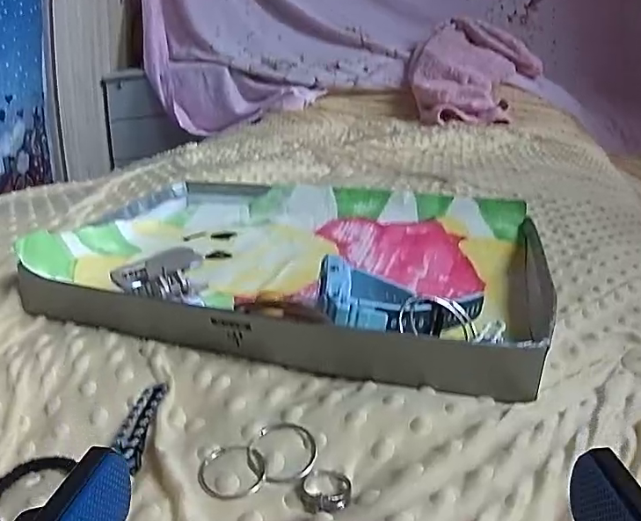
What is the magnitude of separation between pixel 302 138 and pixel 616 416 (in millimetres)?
845

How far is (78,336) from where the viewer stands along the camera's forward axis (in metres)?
0.307

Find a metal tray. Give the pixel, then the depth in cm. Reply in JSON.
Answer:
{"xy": [289, 343], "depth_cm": 27.7}

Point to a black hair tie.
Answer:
[12, 492]

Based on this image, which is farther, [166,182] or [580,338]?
[166,182]

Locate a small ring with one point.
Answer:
[326, 490]

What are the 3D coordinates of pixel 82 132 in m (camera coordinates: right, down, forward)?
(-0.712, -0.391, 1.478)

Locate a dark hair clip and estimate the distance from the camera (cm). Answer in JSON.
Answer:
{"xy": [137, 422], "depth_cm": 24.1}

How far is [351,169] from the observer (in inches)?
29.37

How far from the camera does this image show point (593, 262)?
41.9 cm

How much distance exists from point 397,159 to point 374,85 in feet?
2.010

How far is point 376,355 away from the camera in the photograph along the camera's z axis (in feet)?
0.868

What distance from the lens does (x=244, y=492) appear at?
20.3 cm

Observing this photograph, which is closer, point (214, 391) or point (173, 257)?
point (214, 391)

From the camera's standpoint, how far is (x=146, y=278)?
321 mm

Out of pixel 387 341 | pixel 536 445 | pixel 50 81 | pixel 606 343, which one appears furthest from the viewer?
pixel 50 81

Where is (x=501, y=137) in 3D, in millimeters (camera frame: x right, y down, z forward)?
(347, -242, 988)

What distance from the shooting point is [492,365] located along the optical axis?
249 millimetres

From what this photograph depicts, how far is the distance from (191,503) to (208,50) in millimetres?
1477

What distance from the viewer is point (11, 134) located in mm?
1094

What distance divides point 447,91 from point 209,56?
2.270 feet
